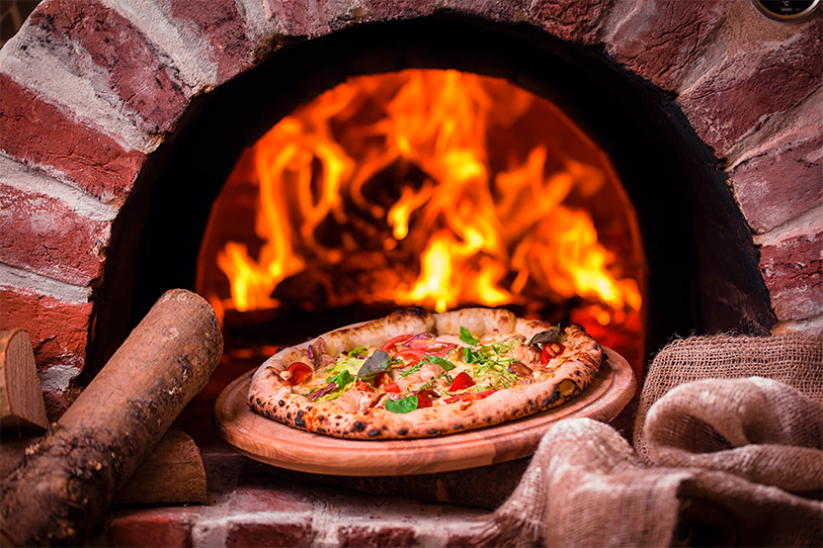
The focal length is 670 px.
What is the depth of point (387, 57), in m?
0.701
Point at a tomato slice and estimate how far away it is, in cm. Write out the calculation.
Location: (470, 396)
Edges: (443, 400), (496, 390)
Size in pixels = sqrt((496 - 443)^2 + (400 - 390)^2) = 54 px
Real size ≈ 4.4 cm
Depth = focal length * real size / size in pixels = 670 * 4.4 / 54 = 54.6 cm
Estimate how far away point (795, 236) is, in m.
0.549
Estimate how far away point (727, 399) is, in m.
0.456
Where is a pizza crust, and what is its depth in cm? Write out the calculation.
Location: (428, 418)
Edges: (249, 396), (601, 357)
Size in pixels = sqrt((601 - 249)^2 + (396 - 357)^2) = 354 px
Real size ≈ 28.7 cm
Depth = focal length * real size / size in pixels = 670 * 28.7 / 354 = 54.3 cm
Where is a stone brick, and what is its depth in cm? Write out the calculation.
Location: (754, 87)
Edges: (693, 126), (821, 43)
Size in pixels = sqrt((821 - 693)^2 + (126 - 43)^2) = 153 px
Real size ≈ 12.4 cm
Depth = focal length * real size / size in pixels = 670 * 12.4 / 153 = 54.3 cm
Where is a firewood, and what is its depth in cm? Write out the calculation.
Location: (167, 474)
Edges: (115, 504), (199, 453)
Size in pixels = sqrt((199 - 115)^2 + (504 - 453)^2) = 98 px
Real size ≈ 7.4 cm
Depth = focal length * real size / size in pixels = 670 * 7.4 / 98 = 50.6 cm
